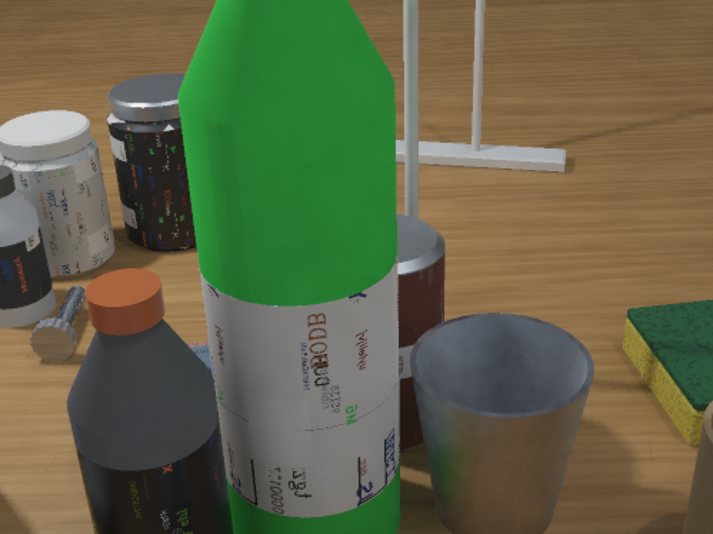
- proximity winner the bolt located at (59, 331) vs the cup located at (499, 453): the cup
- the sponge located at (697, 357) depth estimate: 57.0 cm
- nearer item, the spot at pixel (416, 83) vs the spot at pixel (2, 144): the spot at pixel (416, 83)
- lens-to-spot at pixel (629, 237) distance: 76.5 cm
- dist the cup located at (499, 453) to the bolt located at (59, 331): 31.8 cm
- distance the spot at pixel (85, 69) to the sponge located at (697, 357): 86.3 cm
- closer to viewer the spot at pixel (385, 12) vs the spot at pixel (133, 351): the spot at pixel (133, 351)
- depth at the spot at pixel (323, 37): 36.2 cm
